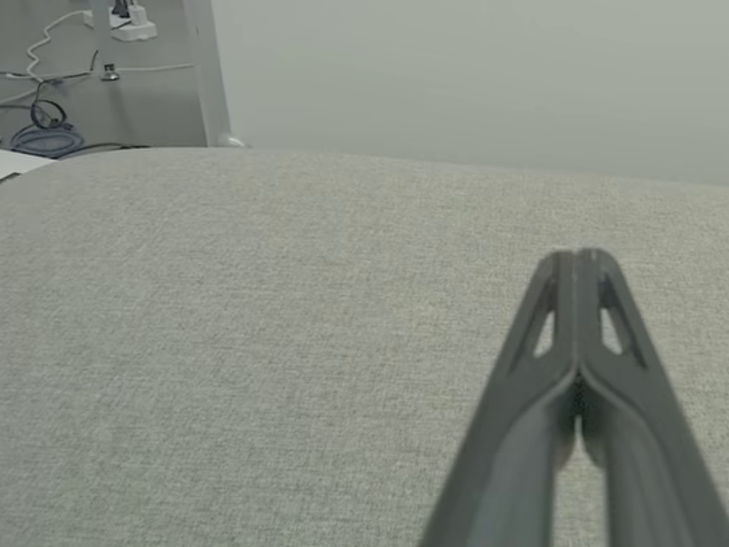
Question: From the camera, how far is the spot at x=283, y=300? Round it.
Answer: 35 cm

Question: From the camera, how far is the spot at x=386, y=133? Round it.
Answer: 75 cm

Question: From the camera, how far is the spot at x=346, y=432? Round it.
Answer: 28 cm

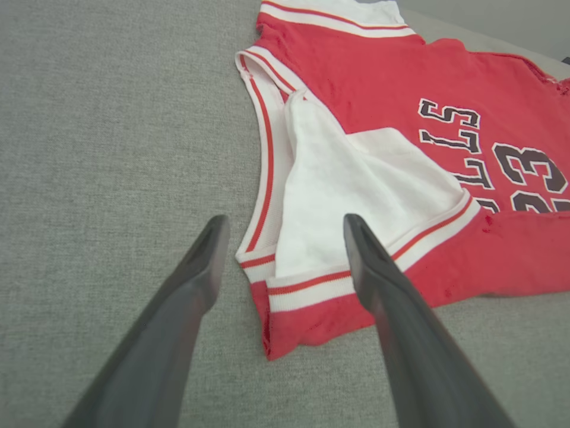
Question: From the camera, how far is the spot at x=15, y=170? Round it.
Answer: 14 cm

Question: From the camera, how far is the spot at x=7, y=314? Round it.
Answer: 12 cm

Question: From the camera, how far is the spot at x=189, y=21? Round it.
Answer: 22 cm

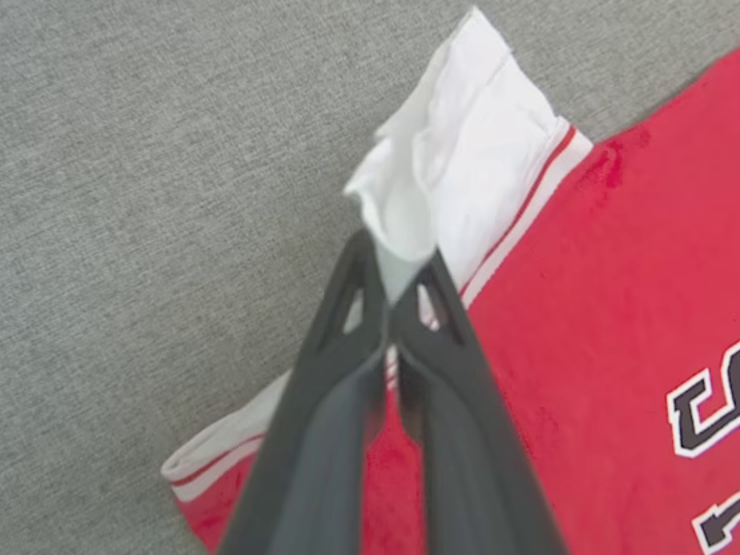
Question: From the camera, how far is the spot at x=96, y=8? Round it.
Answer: 21 cm

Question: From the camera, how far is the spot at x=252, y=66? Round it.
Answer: 22 cm

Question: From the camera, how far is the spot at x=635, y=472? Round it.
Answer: 22 cm

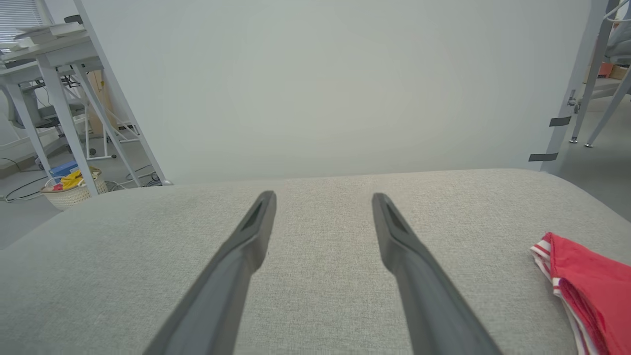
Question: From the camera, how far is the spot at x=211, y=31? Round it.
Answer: 59 cm

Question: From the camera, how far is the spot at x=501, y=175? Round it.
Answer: 43 cm

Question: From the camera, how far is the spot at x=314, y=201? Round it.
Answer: 41 cm

